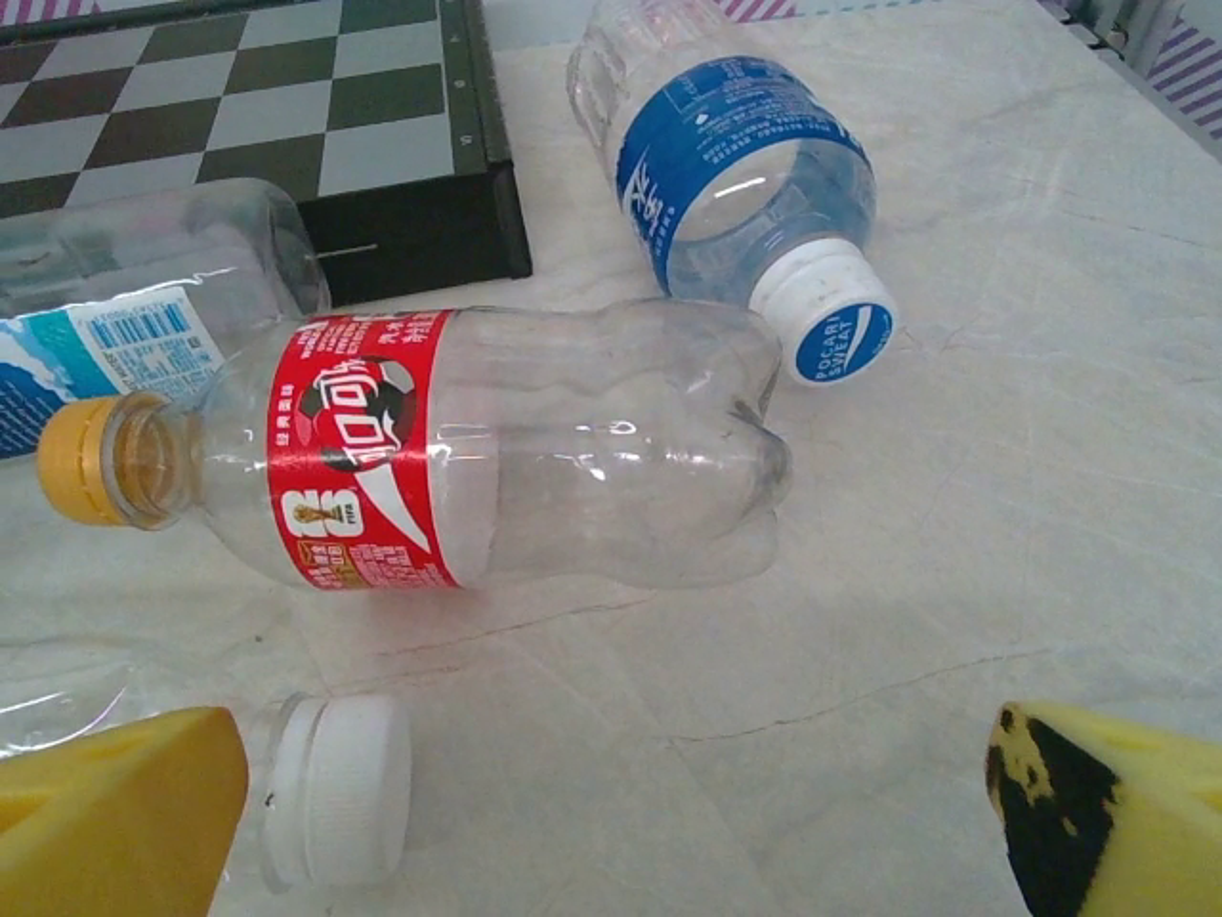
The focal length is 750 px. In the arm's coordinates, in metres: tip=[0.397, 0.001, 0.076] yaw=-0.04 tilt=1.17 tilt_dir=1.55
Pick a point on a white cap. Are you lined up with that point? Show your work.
White cap: pixel (340, 788)
Where the gripper would land if it went straight down: (633, 866)
Gap right in the picture ≈ -0.047 m
Gap up in the picture ≈ 0.006 m
Picture right, in the arm's axes = (cos(yaw), sin(yaw)) = (cos(-0.04), sin(-0.04)) = (0.999, -0.040)
Picture up, in the arm's axes = (-sin(yaw), cos(yaw)) = (0.040, 0.999)
Move = gap right × picture right + gap up × picture up = -0.047 × (0.999, -0.040) + 0.006 × (0.040, 0.999) = (-0.047, 0.008) m
Target = tip + move = (0.397, 0.001) + (-0.047, 0.008) = (0.350, 0.009) m
Distance to move = √((-0.047)² + 0.008²) = 0.048 m
Lined up (within 0.02 m)? 0.048 ≥ 0.02, so no
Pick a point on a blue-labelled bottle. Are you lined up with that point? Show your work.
Blue-labelled bottle: pixel (745, 191)
Where the gripper would land if it went straight down: (633, 866)
Gap right in the picture ≈ 0.034 m
Gap up in the picture ≈ 0.137 m
Picture right, in the arm's axes = (cos(yaw), sin(yaw)) = (cos(-0.04), sin(-0.04)) = (0.999, -0.040)
Picture up, in the arm's axes = (-sin(yaw), cos(yaw)) = (0.040, 0.999)
Move = gap right × picture right + gap up × picture up = 0.034 × (0.999, -0.040) + 0.137 × (0.040, 0.999) = (0.039, 0.136) m
Target = tip + move = (0.397, 0.001) + (0.039, 0.136) = (0.436, 0.137) m
Distance to move = √(0.039² + 0.136²) = 0.141 m
Lined up (within 0.02 m)? 0.141 ≥ 0.02, so no
